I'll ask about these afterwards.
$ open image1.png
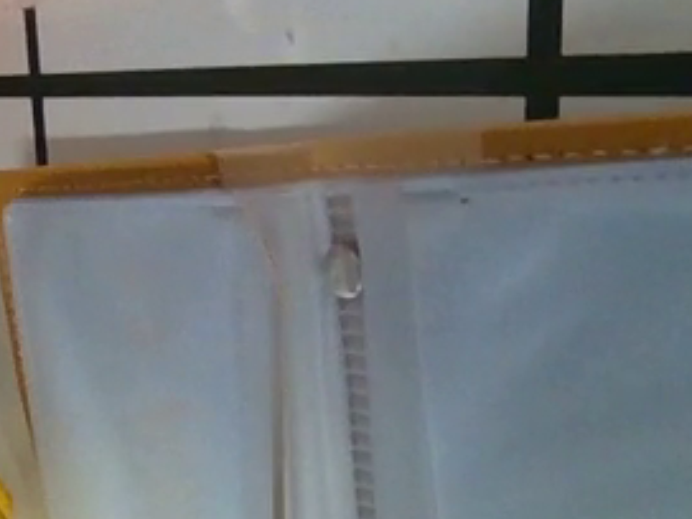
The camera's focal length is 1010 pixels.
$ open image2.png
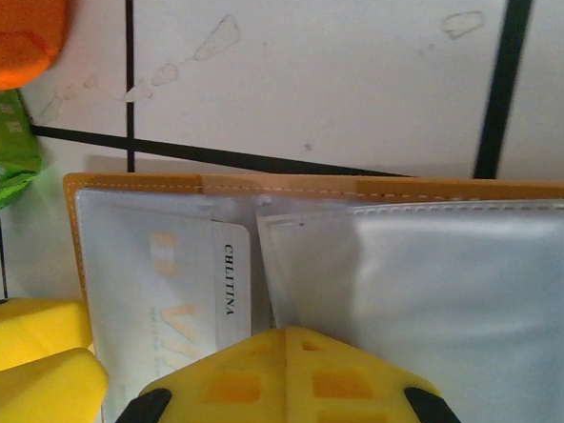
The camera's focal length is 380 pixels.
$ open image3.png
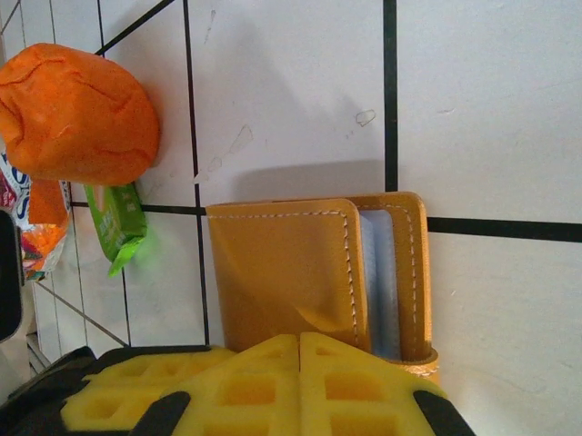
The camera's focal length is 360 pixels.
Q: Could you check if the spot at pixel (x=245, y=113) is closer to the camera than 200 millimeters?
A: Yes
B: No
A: A: Yes
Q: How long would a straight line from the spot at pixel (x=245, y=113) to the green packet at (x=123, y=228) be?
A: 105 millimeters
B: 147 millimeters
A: A: 105 millimeters
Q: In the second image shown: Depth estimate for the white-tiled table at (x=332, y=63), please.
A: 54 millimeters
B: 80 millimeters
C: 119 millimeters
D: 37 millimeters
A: B: 80 millimeters
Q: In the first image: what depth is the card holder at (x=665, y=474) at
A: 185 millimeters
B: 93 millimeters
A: B: 93 millimeters
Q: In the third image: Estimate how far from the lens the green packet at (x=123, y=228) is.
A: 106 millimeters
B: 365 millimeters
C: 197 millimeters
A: C: 197 millimeters
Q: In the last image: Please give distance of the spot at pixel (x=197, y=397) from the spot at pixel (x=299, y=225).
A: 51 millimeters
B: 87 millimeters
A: A: 51 millimeters
